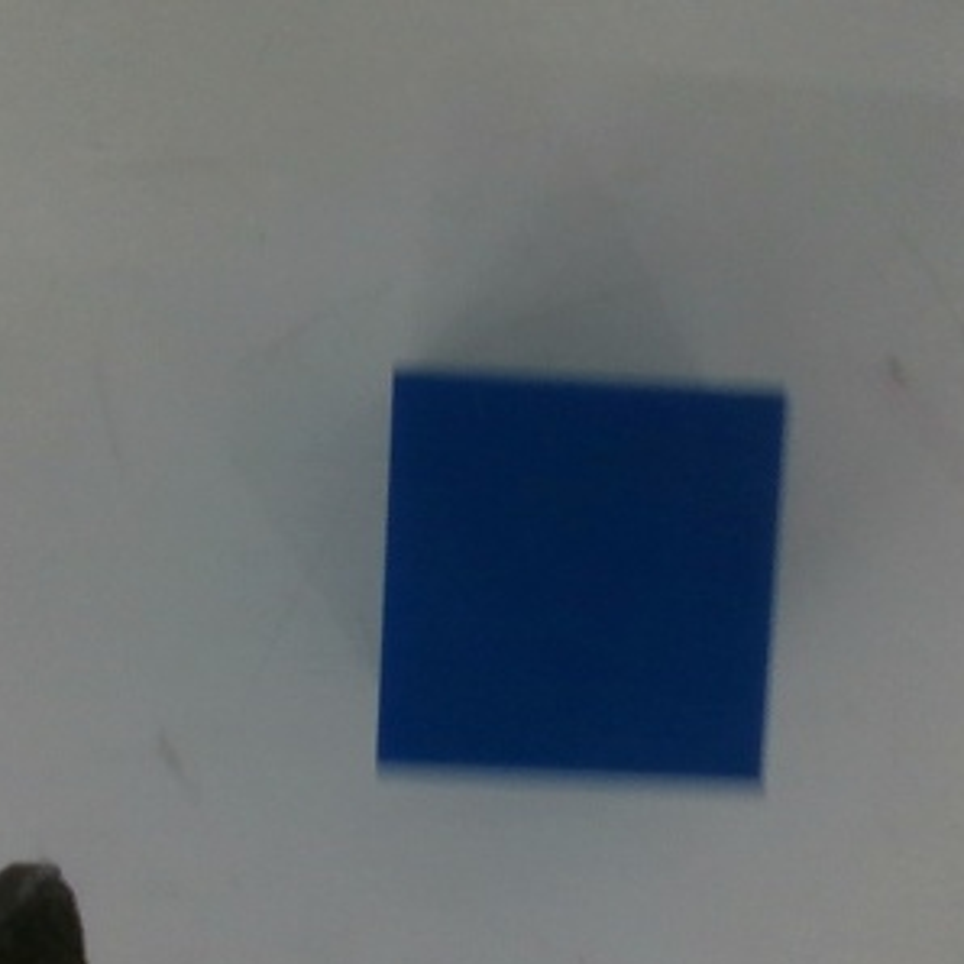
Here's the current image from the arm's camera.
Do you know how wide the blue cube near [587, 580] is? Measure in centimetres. 5.0 cm, roughly.
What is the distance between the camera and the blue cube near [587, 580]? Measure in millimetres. Roughly 186 mm.
